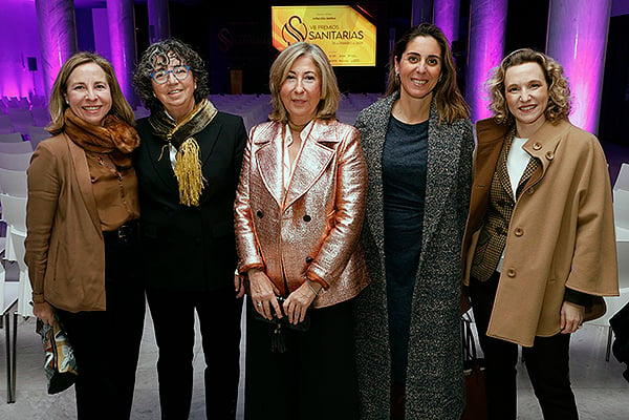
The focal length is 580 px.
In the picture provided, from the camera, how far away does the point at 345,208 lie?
2018mm

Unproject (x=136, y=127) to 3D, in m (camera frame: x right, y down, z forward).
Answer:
(-0.71, -0.33, 2.35)

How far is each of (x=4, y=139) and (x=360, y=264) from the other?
5720 mm

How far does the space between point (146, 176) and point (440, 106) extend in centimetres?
115

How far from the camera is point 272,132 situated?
2.13 meters

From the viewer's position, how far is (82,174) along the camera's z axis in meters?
2.12

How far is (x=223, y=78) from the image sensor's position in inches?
928

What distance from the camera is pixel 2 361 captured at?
3451 mm

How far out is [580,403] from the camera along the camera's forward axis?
300 cm

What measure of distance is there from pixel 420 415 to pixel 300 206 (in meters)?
0.94

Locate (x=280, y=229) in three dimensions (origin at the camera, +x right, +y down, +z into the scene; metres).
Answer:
(-0.12, 0.07, 2.04)

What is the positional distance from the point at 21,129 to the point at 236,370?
8448 millimetres

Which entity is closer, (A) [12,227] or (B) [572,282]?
(B) [572,282]

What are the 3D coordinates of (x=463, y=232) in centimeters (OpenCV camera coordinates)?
(58, 9, 226)

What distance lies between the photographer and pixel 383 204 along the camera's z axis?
215 centimetres

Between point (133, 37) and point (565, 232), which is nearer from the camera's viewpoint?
point (565, 232)

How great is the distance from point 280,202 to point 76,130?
81 centimetres

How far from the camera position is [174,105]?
7.29 ft

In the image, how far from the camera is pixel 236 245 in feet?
7.23

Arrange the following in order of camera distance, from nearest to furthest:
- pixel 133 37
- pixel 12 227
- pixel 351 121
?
pixel 12 227, pixel 351 121, pixel 133 37

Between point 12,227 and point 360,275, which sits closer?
point 360,275

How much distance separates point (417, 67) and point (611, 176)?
7.84m

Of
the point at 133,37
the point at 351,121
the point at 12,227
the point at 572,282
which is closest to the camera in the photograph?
the point at 572,282
